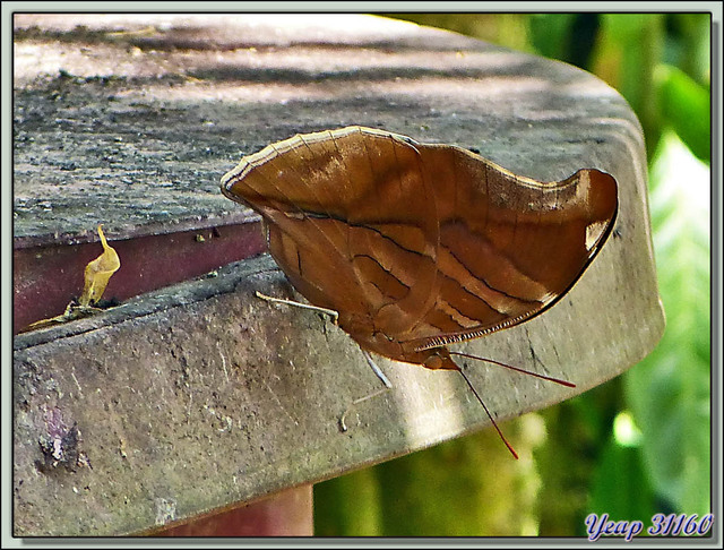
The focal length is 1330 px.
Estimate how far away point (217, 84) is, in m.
0.394
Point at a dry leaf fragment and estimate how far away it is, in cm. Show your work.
Position in the image: (89, 290)
Edges: (24, 332), (115, 251)
Span in pixels = sqrt((115 - 24)**2 + (332 - 251)**2) = 122 px
Physical span ~ 2.6 cm
Distance from the camera = focal length * physical span / span in pixels = 1330 * 2.6 / 122 = 28.3 cm
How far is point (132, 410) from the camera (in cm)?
26.9
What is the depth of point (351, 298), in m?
0.314
